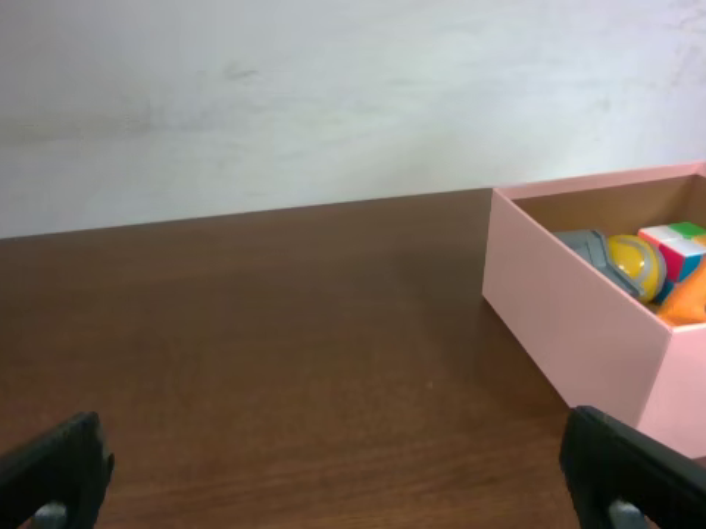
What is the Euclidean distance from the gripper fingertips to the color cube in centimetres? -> 40.5 centimetres
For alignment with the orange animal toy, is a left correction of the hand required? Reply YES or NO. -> NO
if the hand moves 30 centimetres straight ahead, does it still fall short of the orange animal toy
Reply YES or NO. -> NO
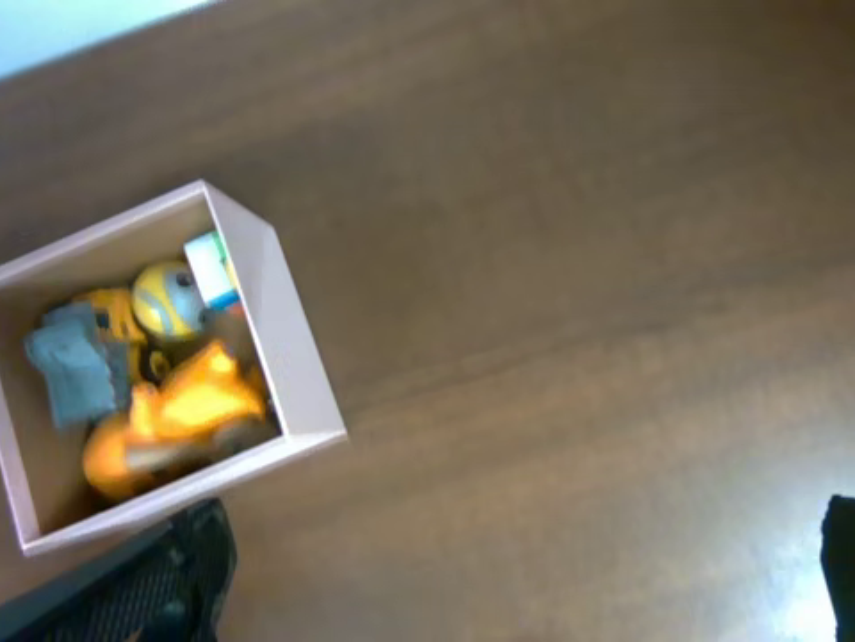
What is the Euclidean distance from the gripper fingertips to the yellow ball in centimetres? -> 42.5 centimetres
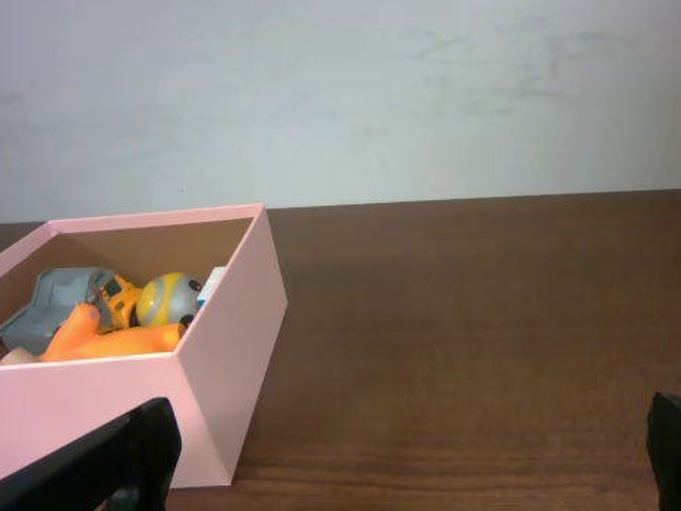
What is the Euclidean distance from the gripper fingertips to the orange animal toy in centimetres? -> 28.0 centimetres
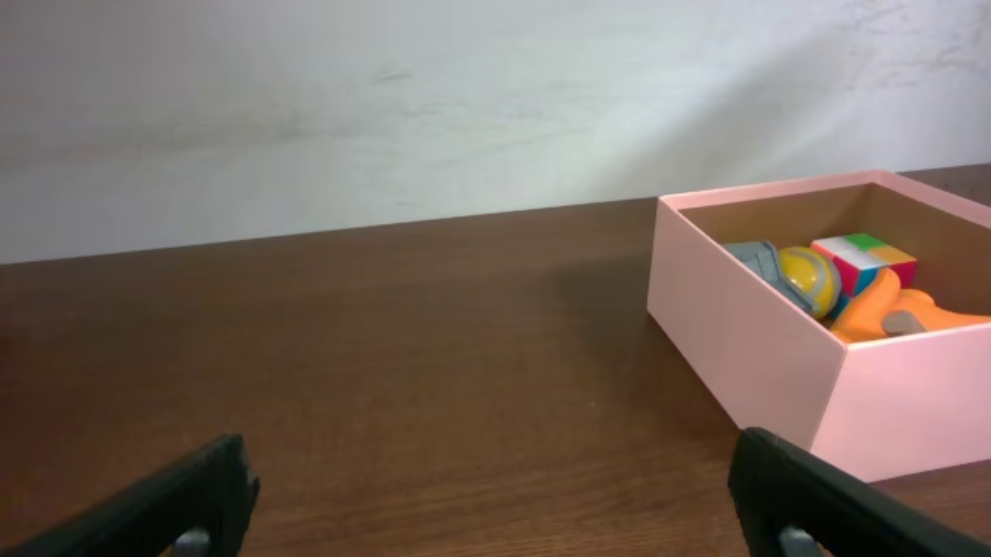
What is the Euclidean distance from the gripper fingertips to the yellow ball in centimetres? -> 35.2 centimetres
